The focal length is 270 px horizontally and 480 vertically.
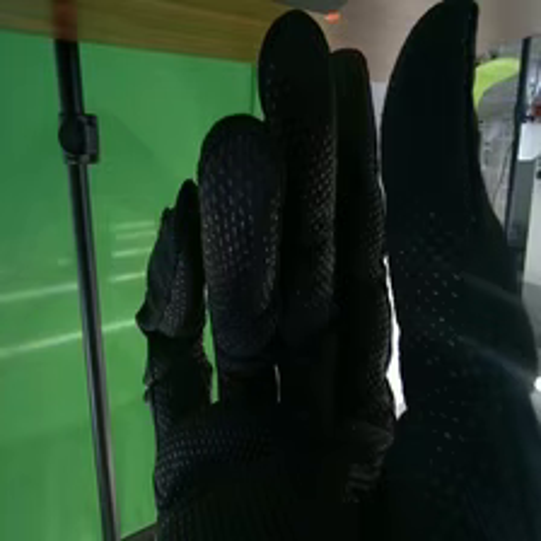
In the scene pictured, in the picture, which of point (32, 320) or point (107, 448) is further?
point (32, 320)

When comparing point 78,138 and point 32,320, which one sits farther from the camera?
point 32,320

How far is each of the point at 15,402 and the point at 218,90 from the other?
1.029 m

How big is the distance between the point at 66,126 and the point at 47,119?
0.912m

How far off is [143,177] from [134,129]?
110 millimetres

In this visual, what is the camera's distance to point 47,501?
106.8 centimetres

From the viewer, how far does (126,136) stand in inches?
42.12

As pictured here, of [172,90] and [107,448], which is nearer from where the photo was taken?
[107,448]

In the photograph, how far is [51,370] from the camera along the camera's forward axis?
103.5 cm

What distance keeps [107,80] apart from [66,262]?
41.6cm

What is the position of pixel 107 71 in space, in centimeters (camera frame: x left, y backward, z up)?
(62.3, -101.7, 41.8)

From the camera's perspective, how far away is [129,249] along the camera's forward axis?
1.112 m

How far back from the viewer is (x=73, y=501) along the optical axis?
1.113 meters

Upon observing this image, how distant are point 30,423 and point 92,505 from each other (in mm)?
312

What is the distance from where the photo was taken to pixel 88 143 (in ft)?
0.977

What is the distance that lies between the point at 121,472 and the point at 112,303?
430 millimetres

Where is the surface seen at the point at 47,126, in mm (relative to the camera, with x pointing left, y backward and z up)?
(803, -960, 283)

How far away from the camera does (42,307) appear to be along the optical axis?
1004mm

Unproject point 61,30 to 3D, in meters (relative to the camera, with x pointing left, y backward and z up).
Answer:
(0.204, -0.261, 0.129)

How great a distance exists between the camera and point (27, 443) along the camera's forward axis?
1020 millimetres

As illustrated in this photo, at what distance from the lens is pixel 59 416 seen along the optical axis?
1060 millimetres
